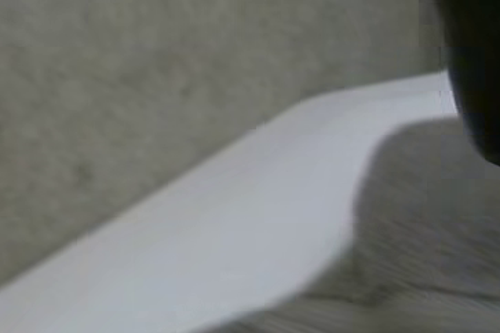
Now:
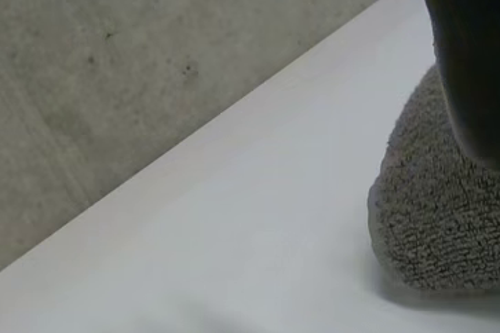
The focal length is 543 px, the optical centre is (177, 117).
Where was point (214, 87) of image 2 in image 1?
[107, 190]
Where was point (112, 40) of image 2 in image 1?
out of view
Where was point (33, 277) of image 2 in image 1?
out of view
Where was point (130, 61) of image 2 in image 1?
[17, 157]
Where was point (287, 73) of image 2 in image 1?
[185, 181]
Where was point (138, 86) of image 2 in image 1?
[23, 184]
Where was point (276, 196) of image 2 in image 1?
out of view
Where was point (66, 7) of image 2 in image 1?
out of view
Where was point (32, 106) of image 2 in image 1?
out of view
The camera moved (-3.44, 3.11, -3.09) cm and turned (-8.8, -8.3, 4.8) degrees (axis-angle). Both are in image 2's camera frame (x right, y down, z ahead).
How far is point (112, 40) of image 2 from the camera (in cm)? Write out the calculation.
Match in image 1: out of view, so can't triangulate
Depth: about 68.7 cm
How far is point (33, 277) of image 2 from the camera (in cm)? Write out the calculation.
Match in image 1: out of view, so can't triangulate
Depth: about 54.6 cm
